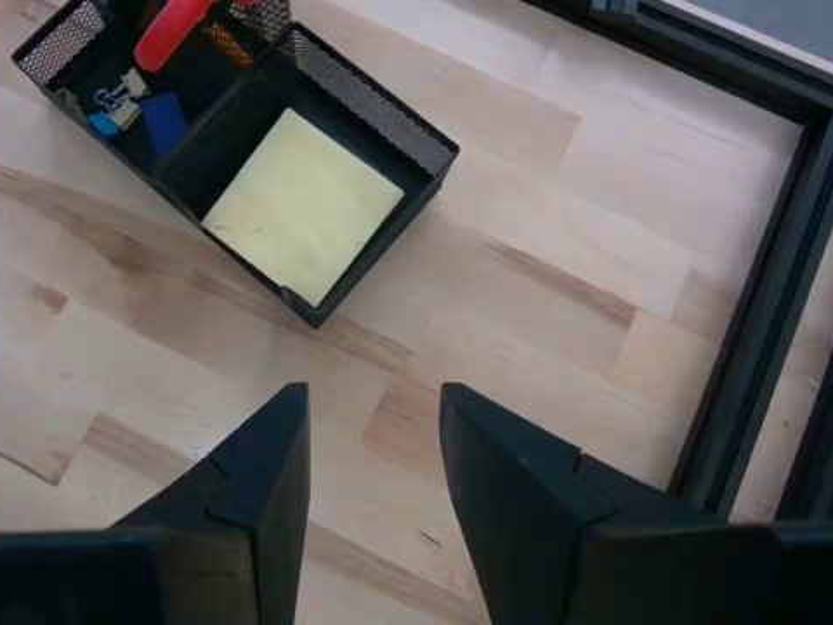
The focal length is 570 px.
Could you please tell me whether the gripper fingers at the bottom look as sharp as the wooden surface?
No, the lower parts of the gripper look somewhat blurry, while the wooden surface is fairly clear.
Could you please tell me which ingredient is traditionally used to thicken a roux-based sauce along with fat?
Flour
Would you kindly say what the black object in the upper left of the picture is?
It is a black mesh desk organizer with compartments.
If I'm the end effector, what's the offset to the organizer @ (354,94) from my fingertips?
0.0 in to the left, then 2.2 in up, then 8.3 in forward
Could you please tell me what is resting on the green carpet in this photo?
There's no green carpet; the surface is light wood.
